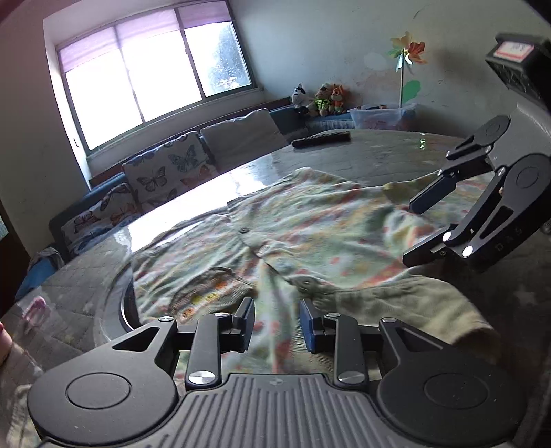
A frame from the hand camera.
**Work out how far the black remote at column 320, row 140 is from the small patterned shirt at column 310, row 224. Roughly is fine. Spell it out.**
Four hundred forty-one millimetres.

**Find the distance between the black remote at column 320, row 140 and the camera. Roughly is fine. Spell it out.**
Six hundred forty-nine millimetres.

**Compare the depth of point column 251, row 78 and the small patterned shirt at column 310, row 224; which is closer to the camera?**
The small patterned shirt at column 310, row 224.

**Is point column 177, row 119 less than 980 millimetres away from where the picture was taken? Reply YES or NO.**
NO.

